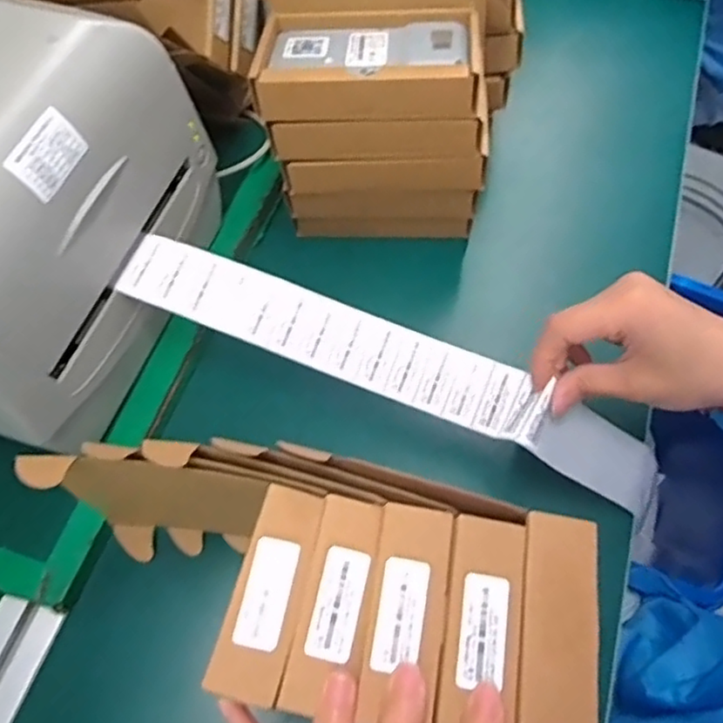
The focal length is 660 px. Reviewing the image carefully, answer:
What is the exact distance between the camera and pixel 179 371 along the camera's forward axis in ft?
1.419

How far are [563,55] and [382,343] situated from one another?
449 millimetres

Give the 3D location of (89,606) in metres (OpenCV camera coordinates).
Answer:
(-0.158, 0.143, 0.383)

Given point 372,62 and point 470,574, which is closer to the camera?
point 470,574

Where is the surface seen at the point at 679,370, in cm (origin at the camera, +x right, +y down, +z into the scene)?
(15.7, 0.5, 32.4)

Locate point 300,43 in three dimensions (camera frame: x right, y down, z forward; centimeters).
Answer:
(-3.8, -20.0, 41.3)

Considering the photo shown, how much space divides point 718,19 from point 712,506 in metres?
0.560

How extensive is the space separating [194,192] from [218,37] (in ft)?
0.395

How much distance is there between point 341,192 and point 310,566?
0.892 ft

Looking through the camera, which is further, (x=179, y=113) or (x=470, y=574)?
(x=179, y=113)

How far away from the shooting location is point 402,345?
38.6 centimetres

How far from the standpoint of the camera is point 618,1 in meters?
0.629

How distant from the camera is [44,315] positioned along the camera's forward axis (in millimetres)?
332

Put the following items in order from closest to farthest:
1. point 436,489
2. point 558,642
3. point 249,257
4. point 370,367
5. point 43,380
point 558,642
point 436,489
point 43,380
point 370,367
point 249,257

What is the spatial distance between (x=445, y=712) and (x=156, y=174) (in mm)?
315

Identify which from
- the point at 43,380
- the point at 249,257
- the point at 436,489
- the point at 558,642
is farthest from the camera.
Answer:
the point at 249,257

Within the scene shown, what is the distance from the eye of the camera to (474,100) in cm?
38.1

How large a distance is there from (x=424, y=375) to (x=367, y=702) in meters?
0.192

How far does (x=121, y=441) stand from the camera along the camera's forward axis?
1.308ft

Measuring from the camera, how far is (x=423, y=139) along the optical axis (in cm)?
40.4

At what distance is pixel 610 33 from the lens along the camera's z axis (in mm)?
644

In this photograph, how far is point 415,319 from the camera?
20.42 inches
